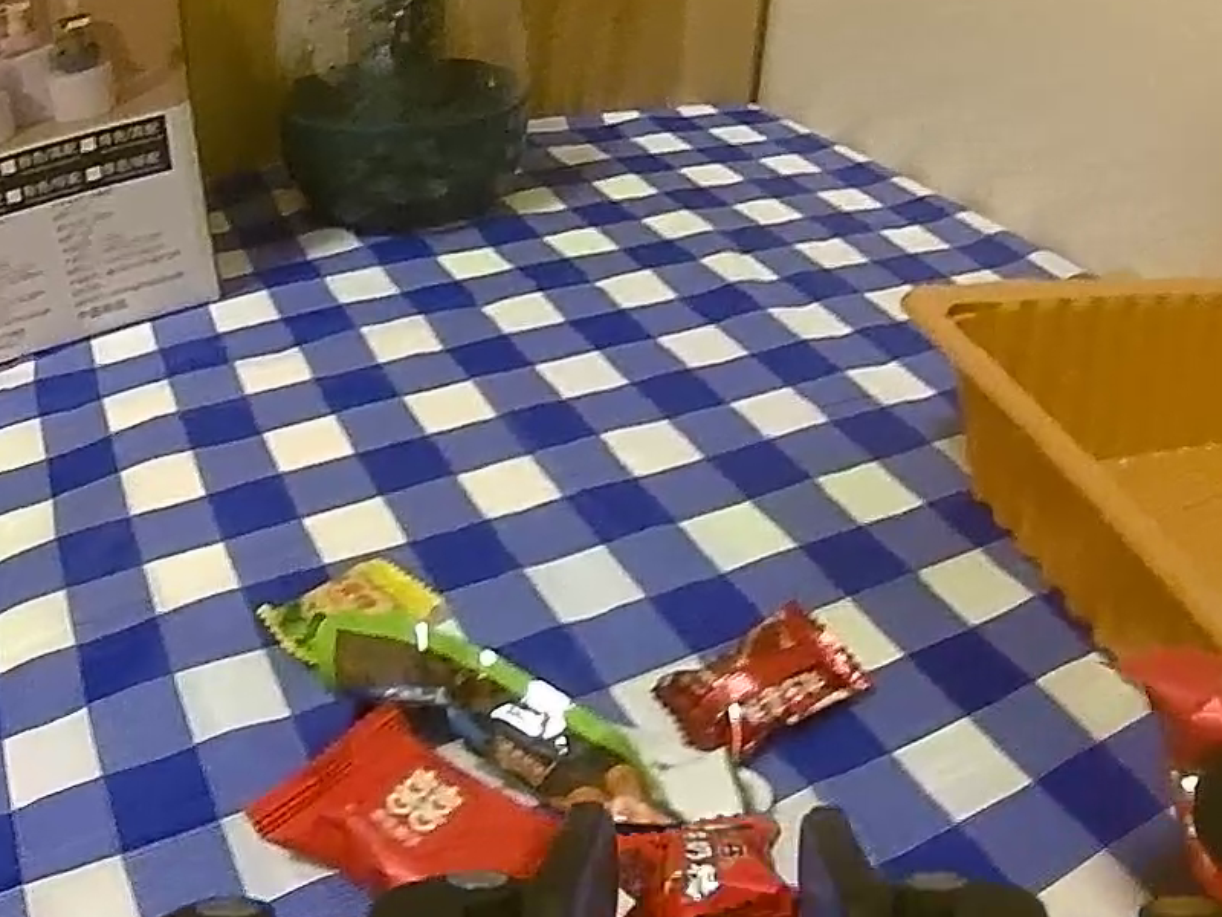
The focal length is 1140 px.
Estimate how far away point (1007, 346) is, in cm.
38.2
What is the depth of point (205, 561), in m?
0.333
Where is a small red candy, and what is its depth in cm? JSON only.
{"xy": [704, 885], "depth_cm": 14.6}
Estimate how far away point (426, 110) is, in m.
0.487
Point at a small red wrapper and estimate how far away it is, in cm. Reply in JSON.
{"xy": [788, 671], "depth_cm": 30.5}
